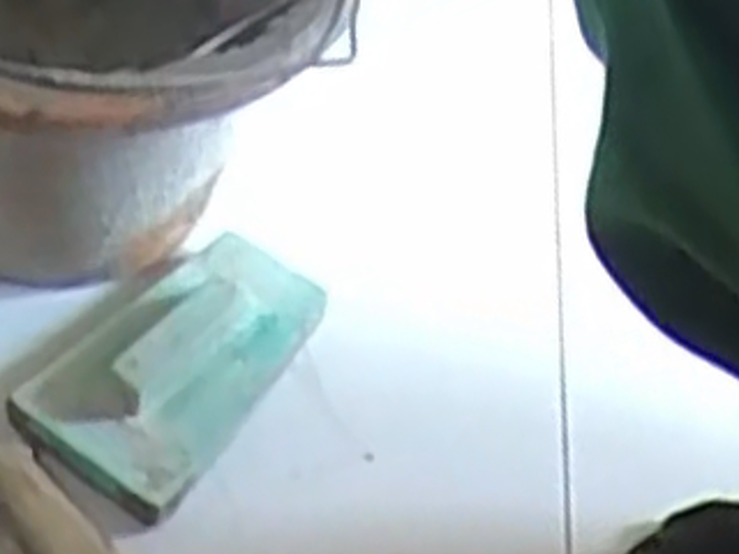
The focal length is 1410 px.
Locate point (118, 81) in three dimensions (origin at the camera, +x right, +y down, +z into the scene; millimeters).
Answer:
(-94, -74, 527)

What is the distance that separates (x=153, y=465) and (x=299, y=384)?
9.9 cm

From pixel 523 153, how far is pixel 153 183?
1.493 feet

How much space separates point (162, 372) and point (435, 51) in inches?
16.58

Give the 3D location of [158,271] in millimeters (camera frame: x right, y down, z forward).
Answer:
(-103, -3, 690)

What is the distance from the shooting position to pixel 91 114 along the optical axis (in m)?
0.522

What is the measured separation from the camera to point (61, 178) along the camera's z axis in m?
0.600

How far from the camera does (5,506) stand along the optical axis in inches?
20.63

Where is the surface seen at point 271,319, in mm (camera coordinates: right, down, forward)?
(-45, 20, 651)

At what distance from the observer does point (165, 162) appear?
2.026 feet

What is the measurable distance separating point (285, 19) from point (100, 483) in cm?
20.8

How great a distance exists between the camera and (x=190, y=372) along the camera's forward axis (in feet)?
2.025

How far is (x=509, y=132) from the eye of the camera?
1.019 meters

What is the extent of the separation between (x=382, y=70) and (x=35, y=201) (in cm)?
37.5

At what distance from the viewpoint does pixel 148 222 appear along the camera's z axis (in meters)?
0.646

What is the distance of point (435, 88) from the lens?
0.973 metres

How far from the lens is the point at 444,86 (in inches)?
38.43
